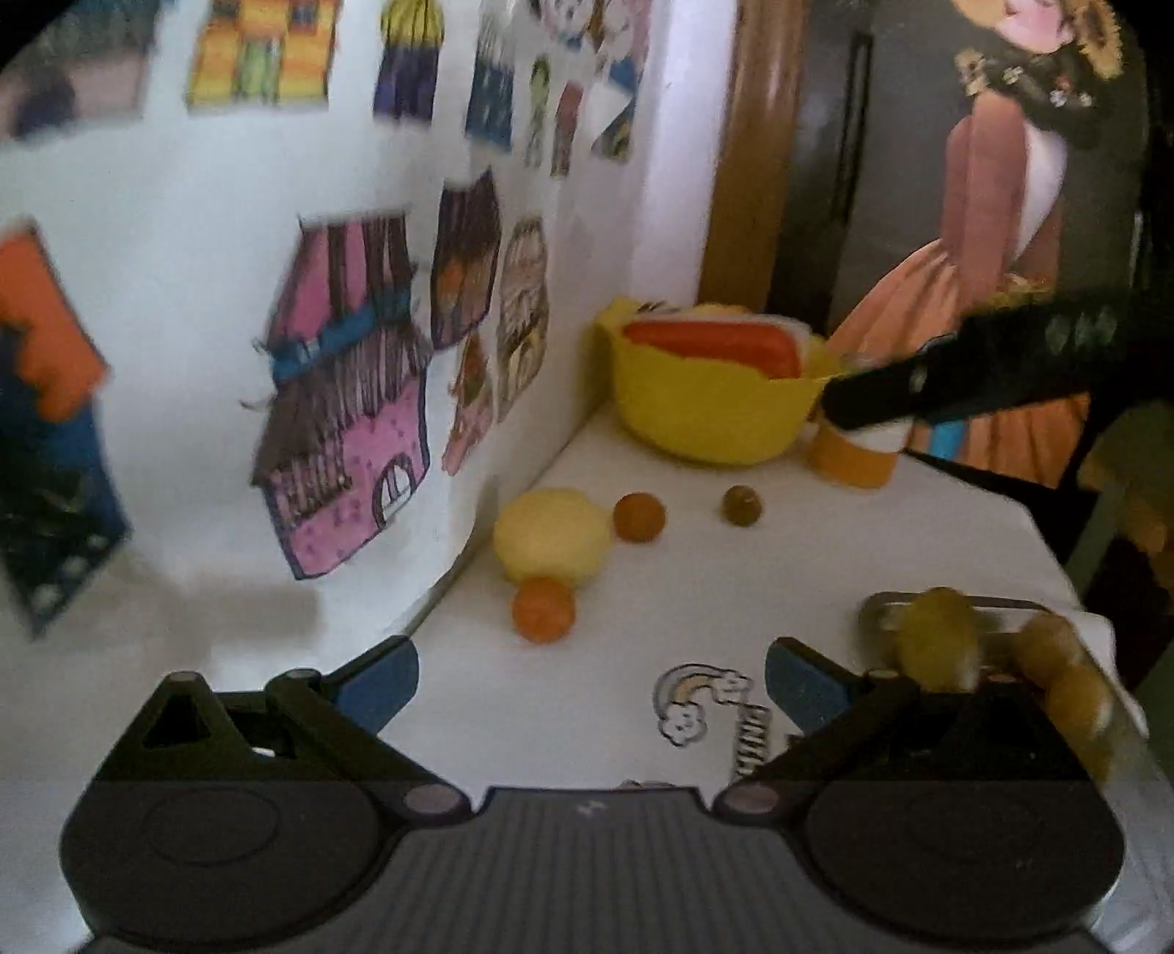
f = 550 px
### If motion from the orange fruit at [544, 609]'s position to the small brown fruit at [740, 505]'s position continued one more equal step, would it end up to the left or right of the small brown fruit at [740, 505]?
right

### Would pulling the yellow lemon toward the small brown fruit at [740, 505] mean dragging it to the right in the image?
yes

